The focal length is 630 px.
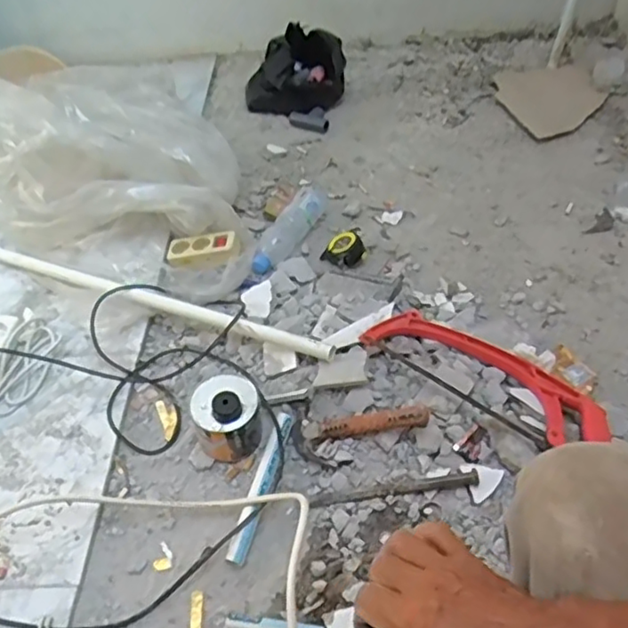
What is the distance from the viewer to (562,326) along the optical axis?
1063 mm

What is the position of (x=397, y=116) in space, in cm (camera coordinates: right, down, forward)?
(20.5, -48.7, 155.7)

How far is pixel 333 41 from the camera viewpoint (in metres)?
1.558

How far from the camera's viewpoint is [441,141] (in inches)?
58.81

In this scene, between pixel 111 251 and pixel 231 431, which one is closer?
pixel 231 431

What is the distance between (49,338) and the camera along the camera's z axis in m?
1.103

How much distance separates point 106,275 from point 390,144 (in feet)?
2.376

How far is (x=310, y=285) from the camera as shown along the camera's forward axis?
1.161 m

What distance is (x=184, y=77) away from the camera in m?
1.739

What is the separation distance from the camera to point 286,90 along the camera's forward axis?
1548mm

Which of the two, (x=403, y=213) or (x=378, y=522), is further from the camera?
(x=403, y=213)

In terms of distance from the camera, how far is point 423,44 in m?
1.782

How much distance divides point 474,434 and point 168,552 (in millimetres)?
457

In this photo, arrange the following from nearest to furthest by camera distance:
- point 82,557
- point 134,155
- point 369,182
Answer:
point 82,557, point 134,155, point 369,182

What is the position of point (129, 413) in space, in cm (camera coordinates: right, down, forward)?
(-29.4, 15.8, 100.4)

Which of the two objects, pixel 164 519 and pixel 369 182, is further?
pixel 369 182

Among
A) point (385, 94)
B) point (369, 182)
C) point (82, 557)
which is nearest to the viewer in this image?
point (82, 557)

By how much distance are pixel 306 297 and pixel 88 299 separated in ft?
1.307

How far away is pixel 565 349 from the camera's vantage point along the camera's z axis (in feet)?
3.349

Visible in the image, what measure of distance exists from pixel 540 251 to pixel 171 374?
714 millimetres

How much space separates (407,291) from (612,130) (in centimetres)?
70.8

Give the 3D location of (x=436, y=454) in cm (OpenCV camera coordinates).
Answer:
(17.4, 19.9, 89.8)

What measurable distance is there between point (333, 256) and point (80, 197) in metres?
0.513
